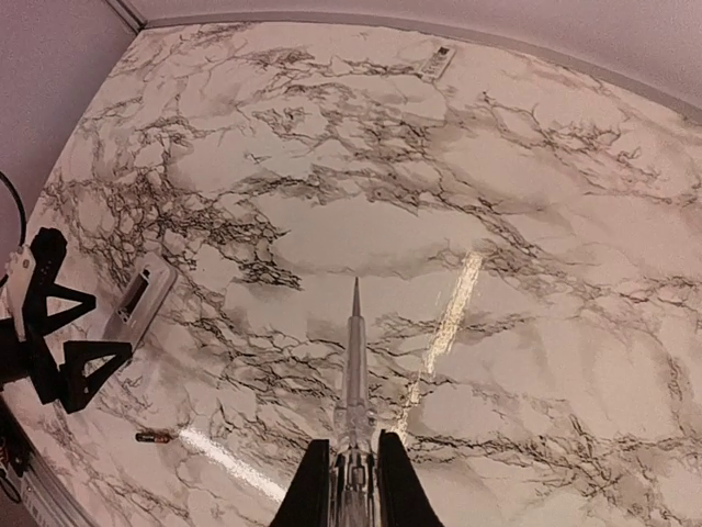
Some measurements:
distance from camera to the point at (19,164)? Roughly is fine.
50 cm.
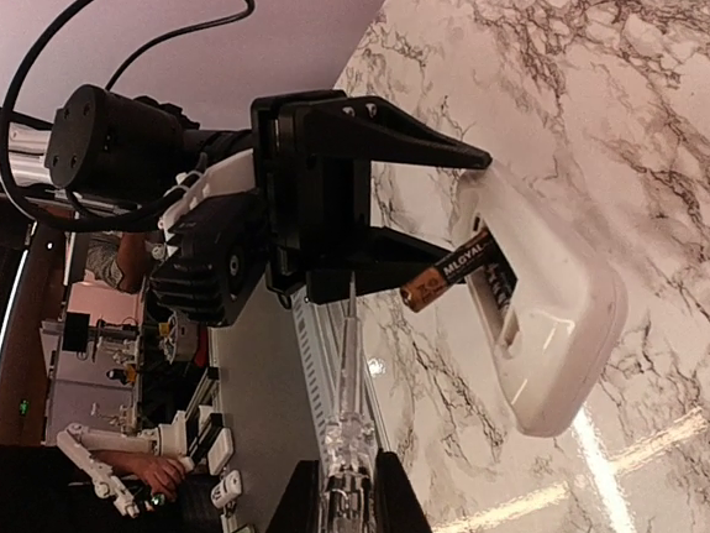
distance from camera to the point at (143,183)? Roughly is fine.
20 cm.
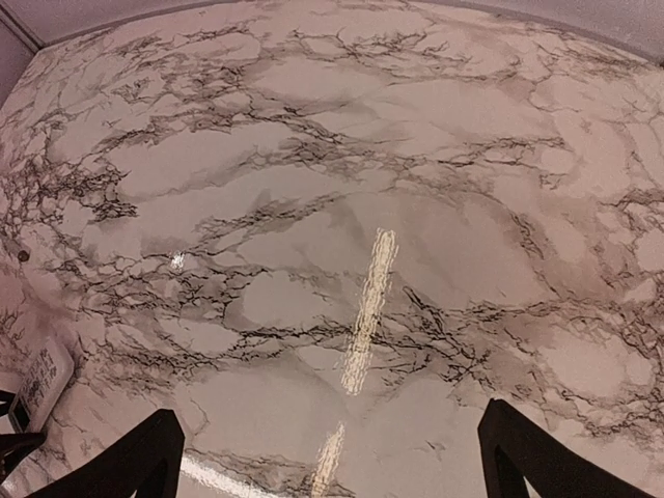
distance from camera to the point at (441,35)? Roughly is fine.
32 cm.
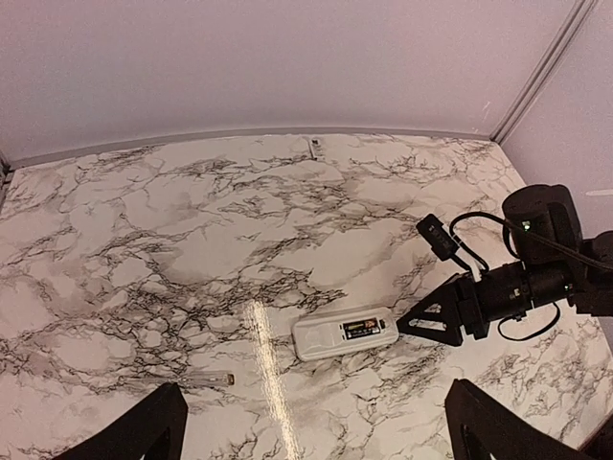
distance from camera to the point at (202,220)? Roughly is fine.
45 cm.
